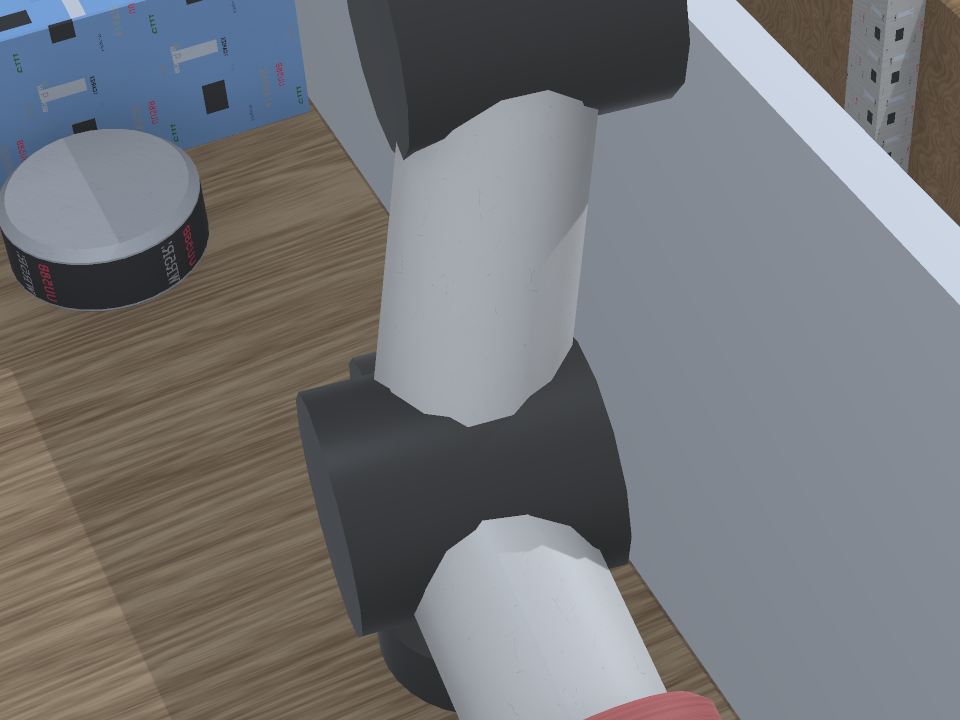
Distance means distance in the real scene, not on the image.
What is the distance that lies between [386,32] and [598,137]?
1.392ft

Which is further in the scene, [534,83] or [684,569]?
[684,569]

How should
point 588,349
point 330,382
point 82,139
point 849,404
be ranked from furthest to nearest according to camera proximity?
1. point 588,349
2. point 82,139
3. point 330,382
4. point 849,404

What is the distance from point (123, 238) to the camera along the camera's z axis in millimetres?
879

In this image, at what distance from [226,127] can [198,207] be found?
0.082 m

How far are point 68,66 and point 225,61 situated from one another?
7.0 cm

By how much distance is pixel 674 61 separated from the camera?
0.480 m

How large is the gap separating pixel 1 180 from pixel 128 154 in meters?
0.065

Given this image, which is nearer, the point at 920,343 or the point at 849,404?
the point at 920,343

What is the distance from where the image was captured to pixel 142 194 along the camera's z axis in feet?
2.946

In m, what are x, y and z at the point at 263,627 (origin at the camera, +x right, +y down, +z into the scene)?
(-0.078, 0.096, 0.778)

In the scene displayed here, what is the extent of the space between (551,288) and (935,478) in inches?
10.46

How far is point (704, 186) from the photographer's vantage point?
2.635 feet

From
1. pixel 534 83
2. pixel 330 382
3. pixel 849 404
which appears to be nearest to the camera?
pixel 534 83

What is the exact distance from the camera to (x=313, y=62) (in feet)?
4.177

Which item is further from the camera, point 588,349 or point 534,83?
point 588,349

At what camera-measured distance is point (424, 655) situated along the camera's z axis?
0.726 meters

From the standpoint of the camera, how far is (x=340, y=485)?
18.87 inches

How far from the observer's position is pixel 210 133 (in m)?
0.971

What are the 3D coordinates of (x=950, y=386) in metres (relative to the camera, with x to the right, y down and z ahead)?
(0.147, 0.008, 0.679)

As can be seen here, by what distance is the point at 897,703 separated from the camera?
2.638 ft

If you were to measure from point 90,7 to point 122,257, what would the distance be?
0.370 ft

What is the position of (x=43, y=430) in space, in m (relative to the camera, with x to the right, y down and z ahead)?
(-0.172, 0.028, 0.854)
